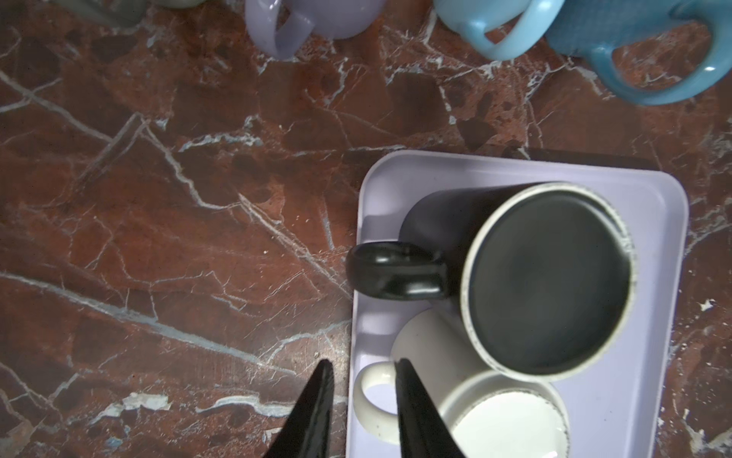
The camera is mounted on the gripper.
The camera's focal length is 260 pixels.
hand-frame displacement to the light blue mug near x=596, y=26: right 14.8 cm, then up 12.2 cm, then forward 13.4 cm
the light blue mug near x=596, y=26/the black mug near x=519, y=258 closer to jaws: the black mug
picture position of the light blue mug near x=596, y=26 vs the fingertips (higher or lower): higher
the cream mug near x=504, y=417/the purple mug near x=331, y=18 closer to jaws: the cream mug
